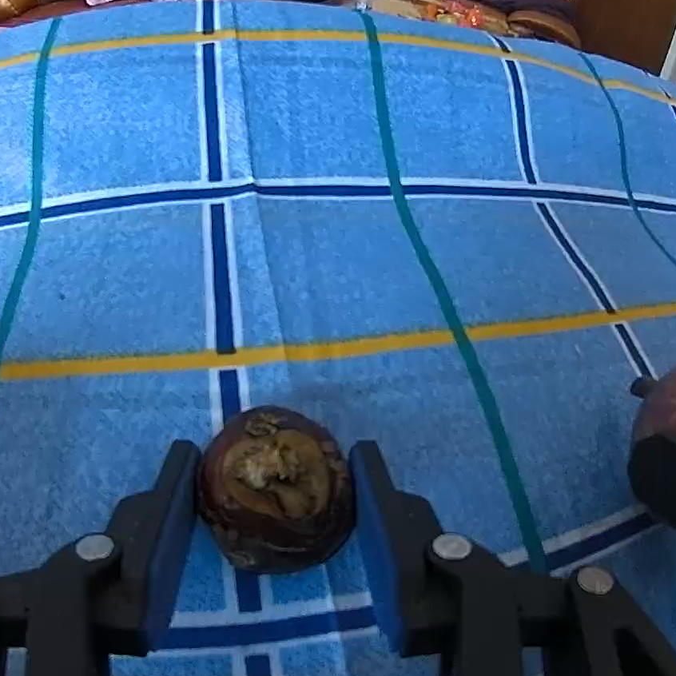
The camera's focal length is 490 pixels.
Query: I'm curious how wide the dark brown wrinkled fruit seen at (276, 501) is. (in mm) Just the number.
Result: 35
Query: So how far is the blue checked tablecloth seen at (288, 265) from the dark brown wrinkled fruit seen at (276, 501) (mm)? Just the number.
Result: 95
Query: What's the depth of the dark brown wrinkled fruit seen at (276, 501) in this frame (mm)? Just the number.
Result: 100
